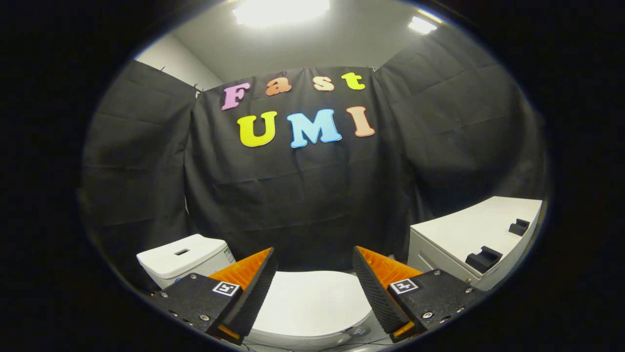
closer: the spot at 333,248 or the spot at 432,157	spot at 432,157
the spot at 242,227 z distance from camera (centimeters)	100.1
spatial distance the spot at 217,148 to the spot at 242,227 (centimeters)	69.4
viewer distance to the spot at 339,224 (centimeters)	107.2
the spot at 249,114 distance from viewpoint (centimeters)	107.5
